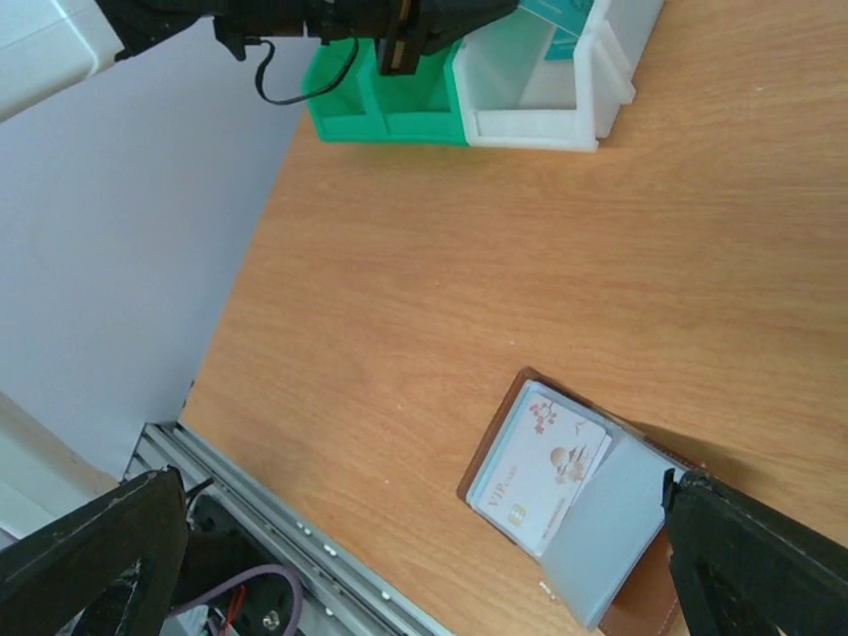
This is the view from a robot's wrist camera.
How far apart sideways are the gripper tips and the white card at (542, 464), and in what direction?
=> Maybe 7.5 cm to the right.
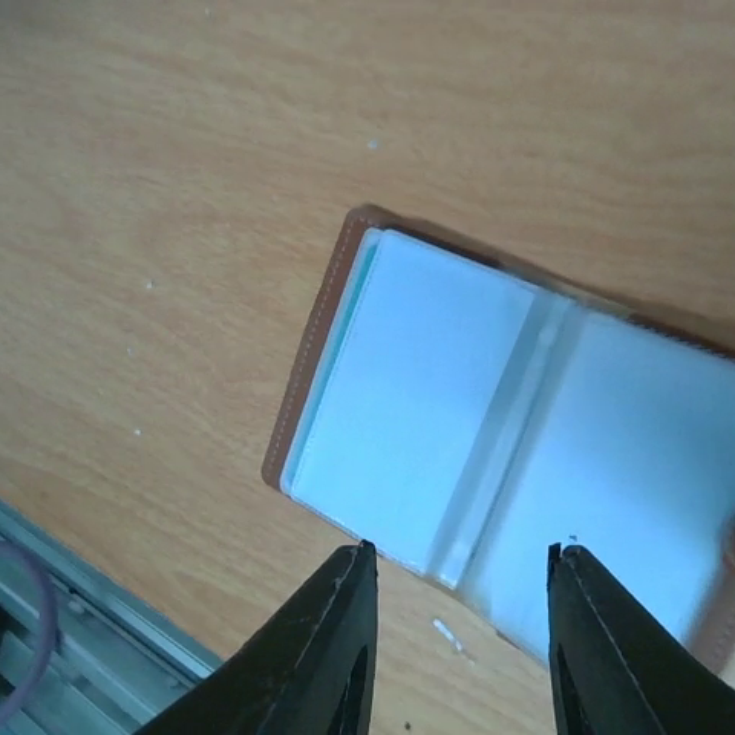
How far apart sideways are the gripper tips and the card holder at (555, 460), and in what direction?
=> Maybe 2.5 cm to the right.
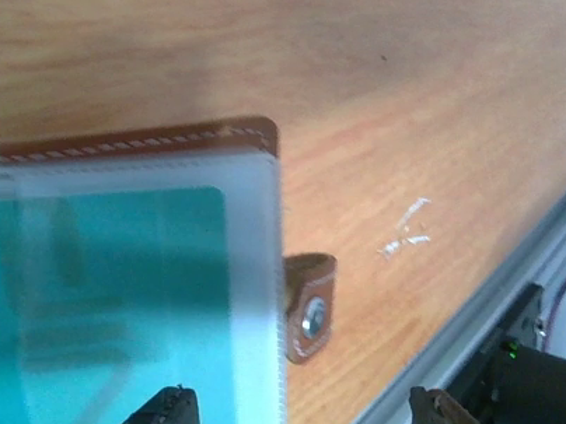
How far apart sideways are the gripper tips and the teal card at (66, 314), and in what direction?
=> Maybe 4.3 cm to the left.
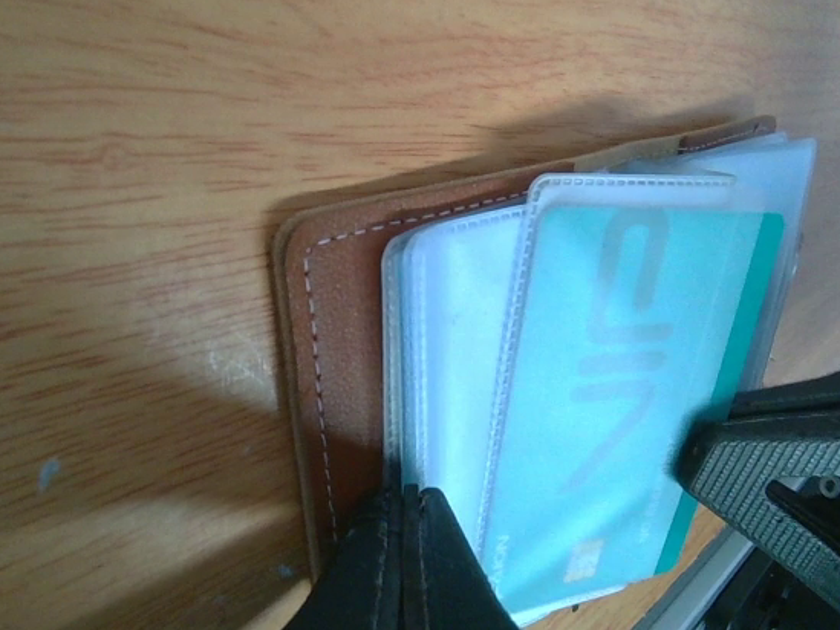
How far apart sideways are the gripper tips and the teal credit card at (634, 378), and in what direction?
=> Maybe 4.3 cm to the right.
